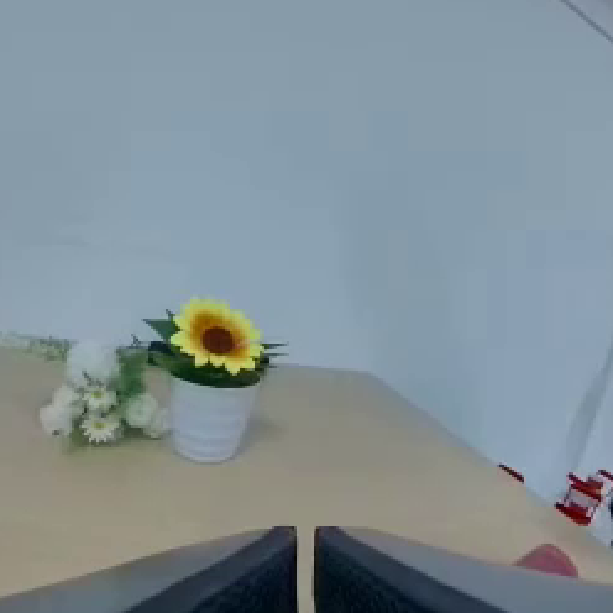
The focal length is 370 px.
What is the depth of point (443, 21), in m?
0.798
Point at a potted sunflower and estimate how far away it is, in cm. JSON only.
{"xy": [208, 347], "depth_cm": 38.0}
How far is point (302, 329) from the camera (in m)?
0.916
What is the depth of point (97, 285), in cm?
77.1
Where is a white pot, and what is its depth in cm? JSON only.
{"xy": [208, 421], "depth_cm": 39.1}
